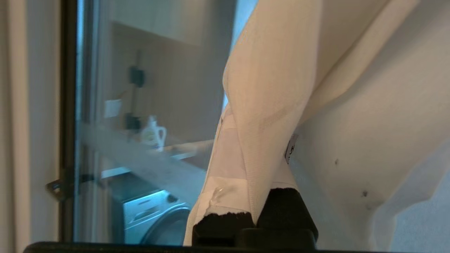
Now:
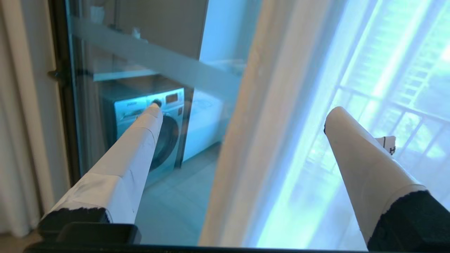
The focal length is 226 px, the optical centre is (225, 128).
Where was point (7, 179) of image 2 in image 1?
out of view
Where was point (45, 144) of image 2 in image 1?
out of view
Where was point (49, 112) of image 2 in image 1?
[42, 230]
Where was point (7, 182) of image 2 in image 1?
out of view
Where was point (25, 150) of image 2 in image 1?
out of view
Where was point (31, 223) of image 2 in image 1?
out of view
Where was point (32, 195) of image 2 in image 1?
out of view
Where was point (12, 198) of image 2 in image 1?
out of view
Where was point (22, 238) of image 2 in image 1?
out of view
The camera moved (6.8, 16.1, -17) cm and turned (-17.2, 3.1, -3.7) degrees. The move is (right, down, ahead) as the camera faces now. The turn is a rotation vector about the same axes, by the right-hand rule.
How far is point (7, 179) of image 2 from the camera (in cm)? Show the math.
Same point in image 1: out of view, so can't triangulate
Depth ≈ 120.5 cm
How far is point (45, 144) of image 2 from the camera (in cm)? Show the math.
Same point in image 1: out of view, so can't triangulate
Depth ≈ 114.2 cm
